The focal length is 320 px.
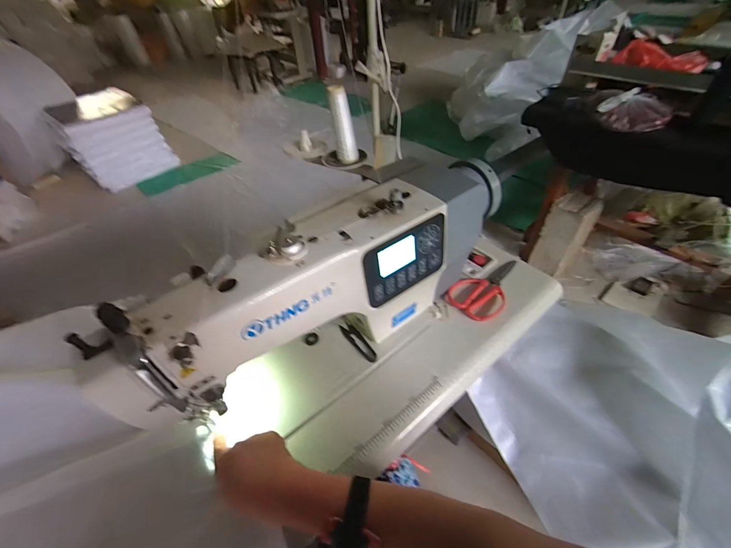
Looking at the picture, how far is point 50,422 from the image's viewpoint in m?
0.42

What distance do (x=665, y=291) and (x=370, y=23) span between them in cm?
168.4

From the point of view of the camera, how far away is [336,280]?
0.40m

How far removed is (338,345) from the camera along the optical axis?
0.55m

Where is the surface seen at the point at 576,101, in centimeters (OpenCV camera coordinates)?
(79.7, -65.1, 120.5)

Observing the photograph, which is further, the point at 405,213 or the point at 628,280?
the point at 628,280

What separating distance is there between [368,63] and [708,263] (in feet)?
5.41

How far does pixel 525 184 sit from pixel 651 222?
2.156ft

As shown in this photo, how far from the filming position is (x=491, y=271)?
2.144 ft

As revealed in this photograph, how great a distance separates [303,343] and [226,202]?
85.22 inches

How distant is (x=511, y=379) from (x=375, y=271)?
513 millimetres

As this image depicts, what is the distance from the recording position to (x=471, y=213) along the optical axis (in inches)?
22.80

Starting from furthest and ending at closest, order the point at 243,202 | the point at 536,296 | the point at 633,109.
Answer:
the point at 243,202 > the point at 633,109 > the point at 536,296

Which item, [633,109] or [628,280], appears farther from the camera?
[628,280]

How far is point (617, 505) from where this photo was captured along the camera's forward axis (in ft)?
1.89

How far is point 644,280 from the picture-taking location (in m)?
1.51

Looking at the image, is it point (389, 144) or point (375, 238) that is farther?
point (389, 144)

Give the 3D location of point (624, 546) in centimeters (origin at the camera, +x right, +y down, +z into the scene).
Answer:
(44.4, 46.9, 54.8)

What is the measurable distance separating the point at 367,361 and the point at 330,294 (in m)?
0.18

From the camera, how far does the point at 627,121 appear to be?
108.5 centimetres

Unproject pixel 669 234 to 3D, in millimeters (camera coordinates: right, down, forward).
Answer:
(1352, -177, 1419)

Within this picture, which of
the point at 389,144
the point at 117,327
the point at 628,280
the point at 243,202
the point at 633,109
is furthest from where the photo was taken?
the point at 243,202

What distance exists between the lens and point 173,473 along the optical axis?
0.43 meters
